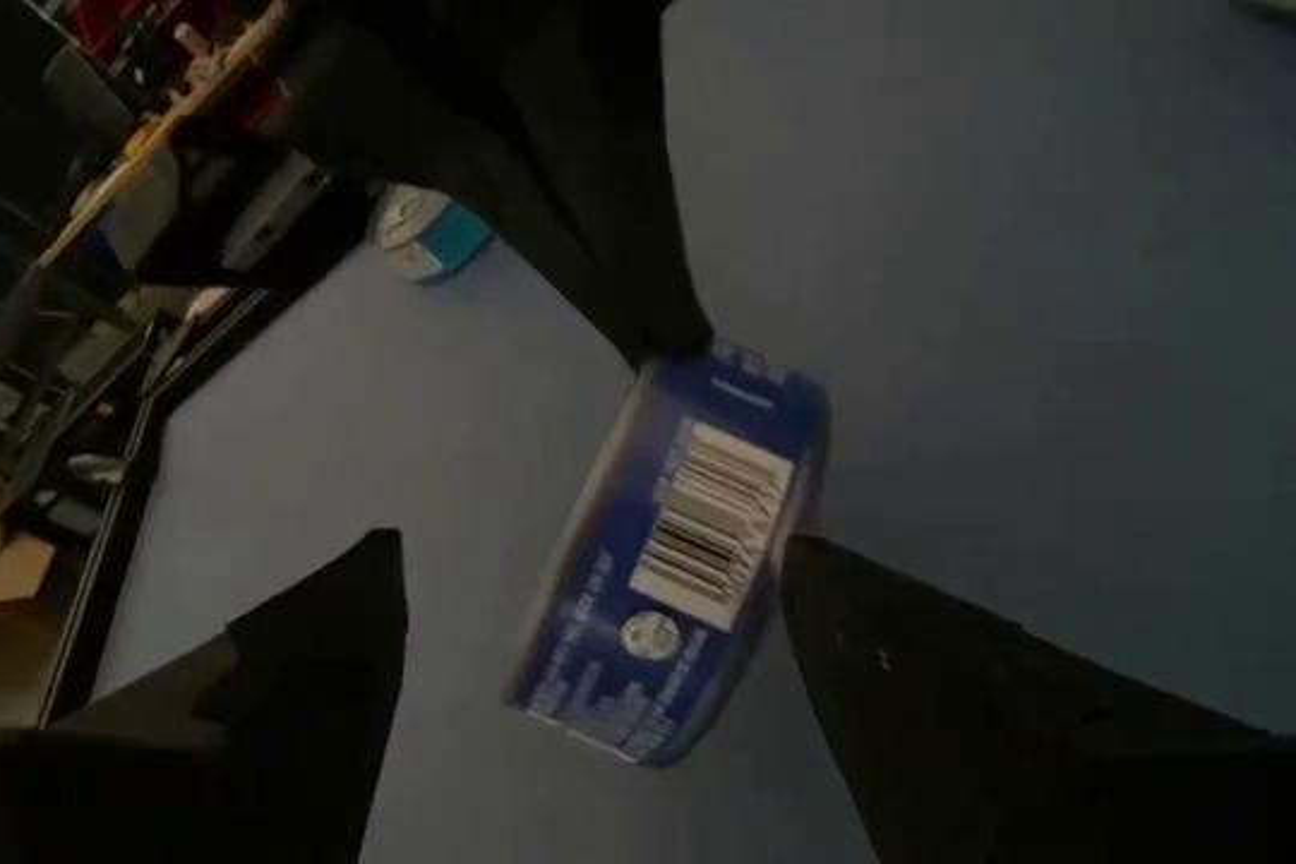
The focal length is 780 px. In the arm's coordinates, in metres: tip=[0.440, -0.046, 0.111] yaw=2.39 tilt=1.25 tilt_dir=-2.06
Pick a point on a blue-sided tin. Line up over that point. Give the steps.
Blue-sided tin: pixel (699, 488)
Going straight down, the gripper lands at: (693, 639)
Error right in the image ≈ 0.010 m
Error up in the image ≈ 0.019 m
Image right, in the arm's axes = (cos(yaw), sin(yaw)) = (cos(2.39), sin(2.39)) = (-0.731, 0.683)
Image up, in the arm's axes = (-sin(yaw), cos(yaw)) = (-0.683, -0.731)
Move = error right × image right + error up × image up = 0.010 × (-0.731, 0.683) + 0.019 × (-0.683, -0.731) = (-0.020, -0.007) m
Goal = tip + move = (0.440, -0.046) + (-0.020, -0.007) = (0.420, -0.053) m
Distance to move = √((-0.020)² + (-0.007)²) = 0.021 m
Lined up before moving (within 0.02 m)? 0.021 ≥ 0.02, so no
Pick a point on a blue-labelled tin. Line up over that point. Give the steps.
Blue-labelled tin: pixel (428, 229)
Going straight down, the gripper lands at: (693, 639)
Error right in the image ≈ -0.124 m
Error up in the image ≈ 0.302 m
Image right, in the arm's axes = (cos(yaw), sin(yaw)) = (cos(2.39), sin(2.39)) = (-0.731, 0.683)
Image up, in the arm's axes = (-sin(yaw), cos(yaw)) = (-0.683, -0.731)
Move = error right × image right + error up × image up = -0.124 × (-0.731, 0.683) + 0.302 × (-0.683, -0.731) = (-0.116, -0.305) m
Goal = tip + move = (0.440, -0.046) + (-0.116, -0.305) = (0.324, -0.351) m
Distance to move = √((-0.116)² + (-0.305)²) = 0.326 m
Lined up before moving (within 0.02 m)? 0.326 ≥ 0.02, so no
